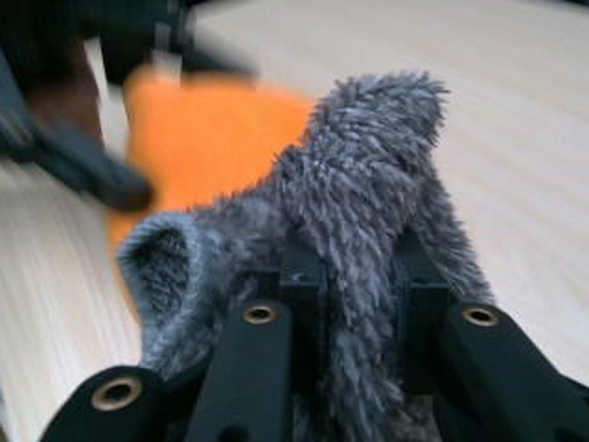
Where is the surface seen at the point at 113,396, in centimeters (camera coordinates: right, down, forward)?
(-2.6, 2.5, 5.8)

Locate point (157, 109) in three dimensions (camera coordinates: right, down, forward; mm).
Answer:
(-46, -38, 136)

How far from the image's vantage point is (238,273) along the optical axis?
0.088m

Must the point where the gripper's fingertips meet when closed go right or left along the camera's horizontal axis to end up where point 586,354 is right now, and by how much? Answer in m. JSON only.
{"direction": "right", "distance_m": 0.120}

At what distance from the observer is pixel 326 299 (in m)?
0.077

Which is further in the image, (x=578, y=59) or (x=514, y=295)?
(x=578, y=59)

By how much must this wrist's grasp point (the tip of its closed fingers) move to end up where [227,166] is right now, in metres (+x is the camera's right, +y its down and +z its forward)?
(-0.032, -0.022, 0.006)

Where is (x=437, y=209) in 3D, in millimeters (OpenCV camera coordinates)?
(34, -3, 95)

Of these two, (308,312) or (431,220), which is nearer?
(308,312)

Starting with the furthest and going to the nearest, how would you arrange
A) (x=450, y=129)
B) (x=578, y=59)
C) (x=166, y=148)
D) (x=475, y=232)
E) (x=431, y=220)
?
(x=578, y=59)
(x=450, y=129)
(x=475, y=232)
(x=166, y=148)
(x=431, y=220)

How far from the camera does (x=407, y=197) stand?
83mm

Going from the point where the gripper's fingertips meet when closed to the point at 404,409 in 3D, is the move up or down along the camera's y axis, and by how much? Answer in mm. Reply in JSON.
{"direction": "down", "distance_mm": 28}

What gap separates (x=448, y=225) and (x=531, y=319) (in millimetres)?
131

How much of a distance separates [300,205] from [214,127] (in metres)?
0.058

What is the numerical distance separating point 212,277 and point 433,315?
0.046 metres

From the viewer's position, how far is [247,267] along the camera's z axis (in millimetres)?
88

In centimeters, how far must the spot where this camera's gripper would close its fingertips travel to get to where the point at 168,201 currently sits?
5.4

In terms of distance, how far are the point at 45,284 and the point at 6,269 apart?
0.109 feet

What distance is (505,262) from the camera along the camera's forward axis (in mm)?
215

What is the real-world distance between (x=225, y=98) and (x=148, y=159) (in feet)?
0.107

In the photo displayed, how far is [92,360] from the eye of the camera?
0.663 ft

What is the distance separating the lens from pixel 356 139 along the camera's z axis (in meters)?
0.083

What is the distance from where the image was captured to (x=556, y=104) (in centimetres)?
31.0

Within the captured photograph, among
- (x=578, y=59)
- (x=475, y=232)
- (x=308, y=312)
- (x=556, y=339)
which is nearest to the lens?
(x=308, y=312)

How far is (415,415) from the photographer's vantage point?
0.244 feet

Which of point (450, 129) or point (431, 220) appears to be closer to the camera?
point (431, 220)

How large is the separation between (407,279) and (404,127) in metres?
0.033
